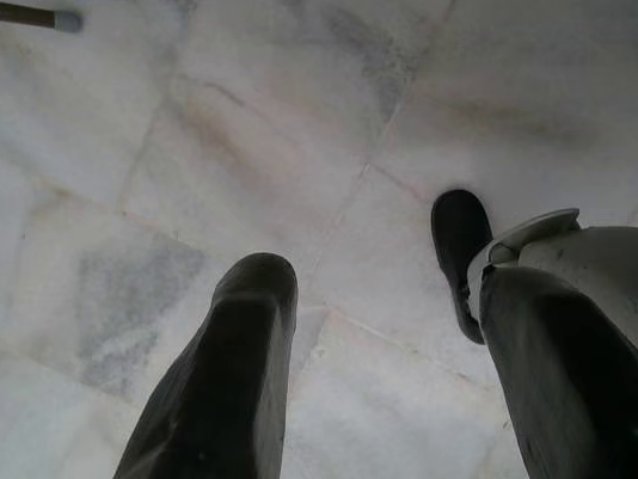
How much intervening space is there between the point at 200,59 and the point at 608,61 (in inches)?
20.17

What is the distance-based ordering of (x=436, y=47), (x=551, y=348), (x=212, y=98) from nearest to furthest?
(x=551, y=348) < (x=436, y=47) < (x=212, y=98)

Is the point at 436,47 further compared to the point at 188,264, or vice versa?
the point at 188,264

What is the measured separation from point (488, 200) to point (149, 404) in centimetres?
59.5

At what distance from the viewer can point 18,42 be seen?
0.675 metres

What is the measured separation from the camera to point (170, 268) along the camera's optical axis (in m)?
0.688

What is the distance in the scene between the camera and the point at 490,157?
23.62 inches

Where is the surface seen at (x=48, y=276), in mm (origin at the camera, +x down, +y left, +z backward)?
(53, 388, -718)

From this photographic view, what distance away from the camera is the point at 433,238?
62.4cm

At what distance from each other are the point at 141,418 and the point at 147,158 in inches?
25.77

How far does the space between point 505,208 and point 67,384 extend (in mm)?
671

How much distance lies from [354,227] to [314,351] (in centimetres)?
18.0

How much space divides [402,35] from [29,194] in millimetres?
557

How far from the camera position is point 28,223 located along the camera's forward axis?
0.711m

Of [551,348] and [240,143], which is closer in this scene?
[551,348]

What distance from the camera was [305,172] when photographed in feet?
2.100

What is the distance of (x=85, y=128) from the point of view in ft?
2.227

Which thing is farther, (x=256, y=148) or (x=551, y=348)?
(x=256, y=148)

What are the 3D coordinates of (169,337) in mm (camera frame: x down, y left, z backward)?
(138, 211, -702)

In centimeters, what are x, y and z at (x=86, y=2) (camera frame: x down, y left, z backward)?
(-31.5, 30.9, -65.4)

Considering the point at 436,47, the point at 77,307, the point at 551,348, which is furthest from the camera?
the point at 77,307

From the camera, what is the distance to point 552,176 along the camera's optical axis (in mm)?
591

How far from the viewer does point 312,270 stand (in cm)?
65.6
